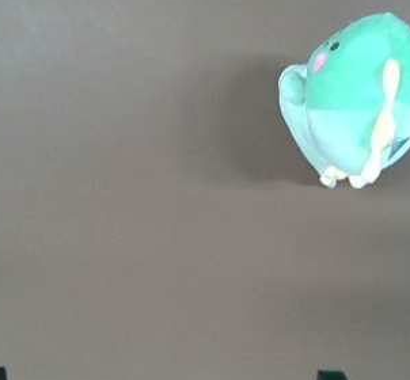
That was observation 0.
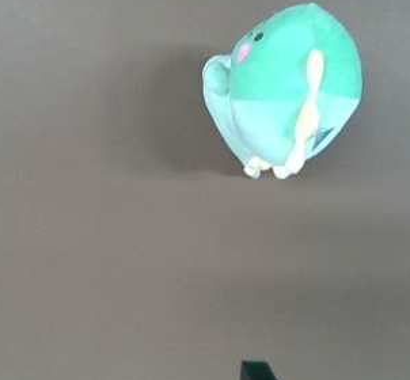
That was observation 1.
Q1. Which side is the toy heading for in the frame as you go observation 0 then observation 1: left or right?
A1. Left.

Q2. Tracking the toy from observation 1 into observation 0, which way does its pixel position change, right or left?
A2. Right.

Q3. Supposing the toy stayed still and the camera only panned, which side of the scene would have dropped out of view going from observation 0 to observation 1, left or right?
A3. Left.

